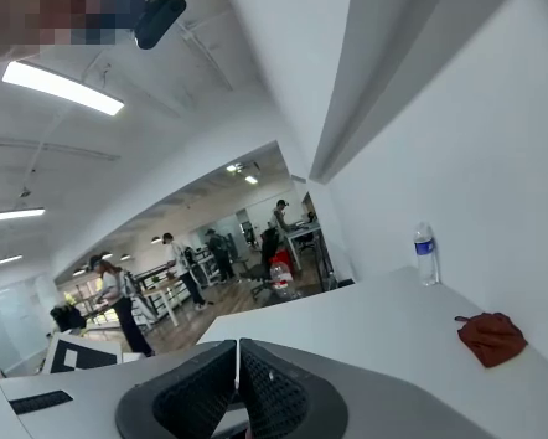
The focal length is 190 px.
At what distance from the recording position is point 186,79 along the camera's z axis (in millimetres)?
1889

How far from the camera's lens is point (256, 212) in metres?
4.17

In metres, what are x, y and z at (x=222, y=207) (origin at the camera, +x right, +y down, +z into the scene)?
(-1.146, -0.285, 4.137)

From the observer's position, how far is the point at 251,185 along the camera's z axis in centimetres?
413.8

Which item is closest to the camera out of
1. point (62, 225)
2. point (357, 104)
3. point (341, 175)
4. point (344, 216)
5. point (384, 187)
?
point (357, 104)

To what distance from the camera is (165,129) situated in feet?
7.70

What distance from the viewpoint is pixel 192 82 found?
78.11 inches

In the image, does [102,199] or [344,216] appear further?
[102,199]

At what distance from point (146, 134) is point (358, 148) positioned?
2.90 metres

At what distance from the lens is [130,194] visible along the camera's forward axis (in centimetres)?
245.9

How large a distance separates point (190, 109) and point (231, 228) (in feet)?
8.32

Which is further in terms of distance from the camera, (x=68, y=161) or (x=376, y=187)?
(x=68, y=161)

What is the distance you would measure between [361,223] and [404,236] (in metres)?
0.56

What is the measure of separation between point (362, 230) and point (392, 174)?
683mm

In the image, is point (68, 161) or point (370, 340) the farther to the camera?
point (68, 161)

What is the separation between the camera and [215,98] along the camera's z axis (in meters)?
2.26

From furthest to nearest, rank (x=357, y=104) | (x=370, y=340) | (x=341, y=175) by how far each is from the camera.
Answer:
(x=341, y=175) > (x=357, y=104) > (x=370, y=340)

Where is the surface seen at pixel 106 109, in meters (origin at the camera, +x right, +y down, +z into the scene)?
(-1.475, -1.119, 1.224)

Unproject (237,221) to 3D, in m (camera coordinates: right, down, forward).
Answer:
(-0.805, 0.032, 4.128)

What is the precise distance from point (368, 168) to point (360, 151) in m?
0.09

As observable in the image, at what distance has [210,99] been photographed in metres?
2.27

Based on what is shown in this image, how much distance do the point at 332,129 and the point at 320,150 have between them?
30.6 cm

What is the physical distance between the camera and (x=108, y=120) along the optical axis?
1751 millimetres
